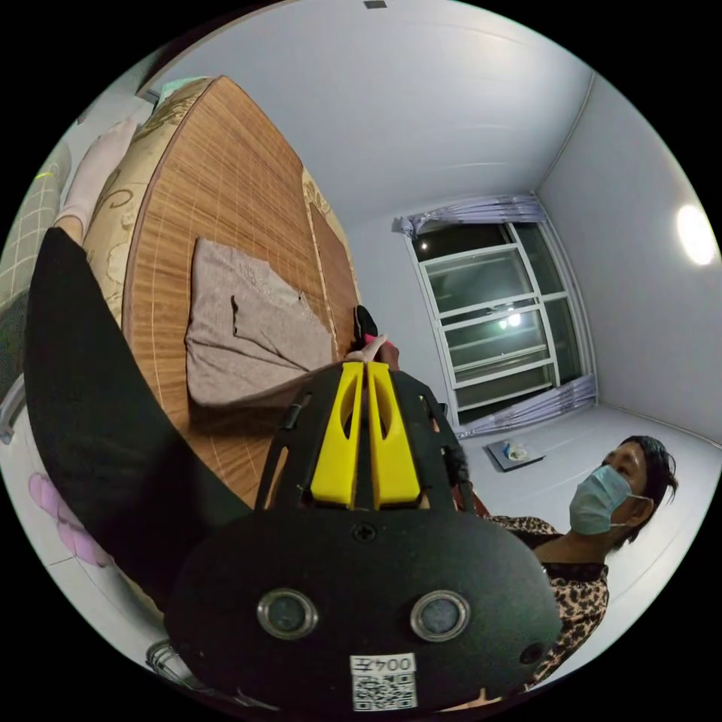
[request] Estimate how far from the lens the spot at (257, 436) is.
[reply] approx. 0.45m
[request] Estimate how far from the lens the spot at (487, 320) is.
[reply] approx. 2.66m
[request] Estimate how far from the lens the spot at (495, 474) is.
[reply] approx. 1.88m
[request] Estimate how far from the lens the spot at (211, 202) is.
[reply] approx. 0.37m
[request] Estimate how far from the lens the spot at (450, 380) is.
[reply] approx. 2.77m
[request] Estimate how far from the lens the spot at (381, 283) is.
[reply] approx. 2.82m
